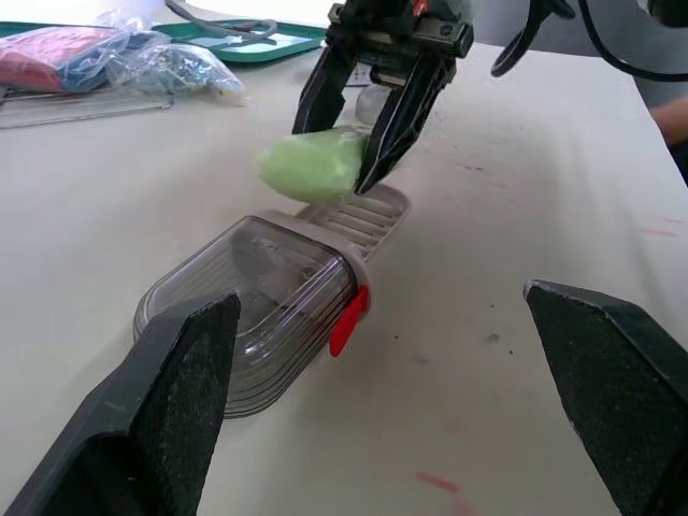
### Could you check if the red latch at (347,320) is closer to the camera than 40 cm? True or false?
true

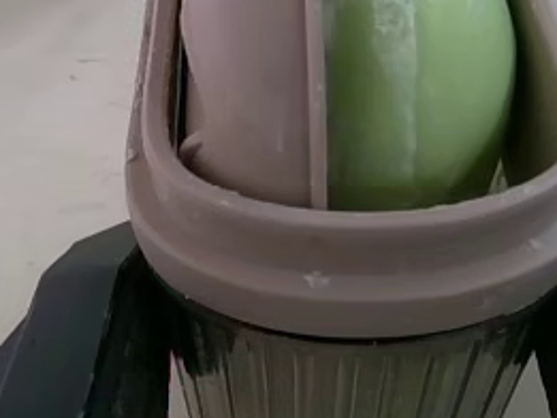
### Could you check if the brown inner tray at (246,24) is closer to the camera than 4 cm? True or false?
false

